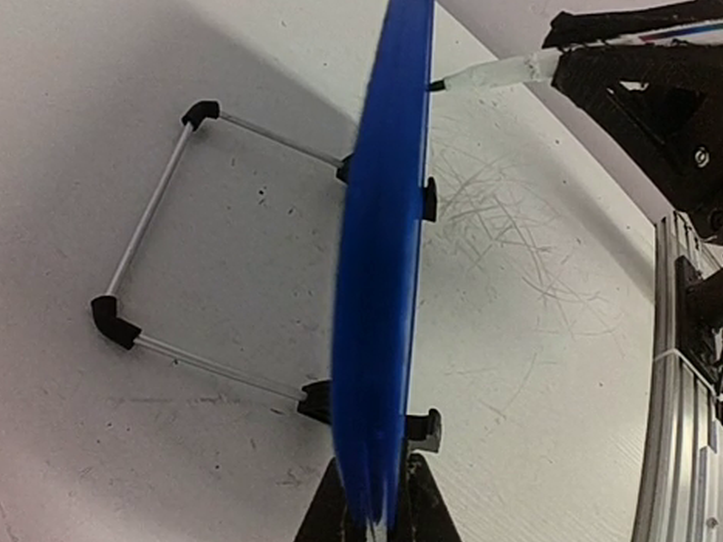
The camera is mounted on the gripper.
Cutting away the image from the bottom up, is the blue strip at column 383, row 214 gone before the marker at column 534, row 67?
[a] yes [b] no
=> a
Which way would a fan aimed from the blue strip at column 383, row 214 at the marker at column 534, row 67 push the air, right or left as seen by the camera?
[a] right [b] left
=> a
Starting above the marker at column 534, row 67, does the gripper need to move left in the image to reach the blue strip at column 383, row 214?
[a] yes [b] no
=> a
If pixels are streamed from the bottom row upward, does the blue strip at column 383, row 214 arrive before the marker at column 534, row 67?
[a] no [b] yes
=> b
